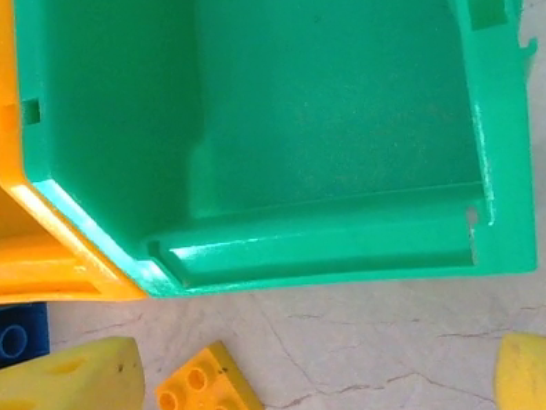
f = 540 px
As pictured, is the yellow lego at x=207, y=398 to the right or the left of the gripper fingers? -> left
Should the gripper move up or down in the image if it needs to get away from the yellow lego at x=207, y=398? -> up
To head to the yellow lego at x=207, y=398, should the green container at x=288, y=49 move down or up in the image? -> down
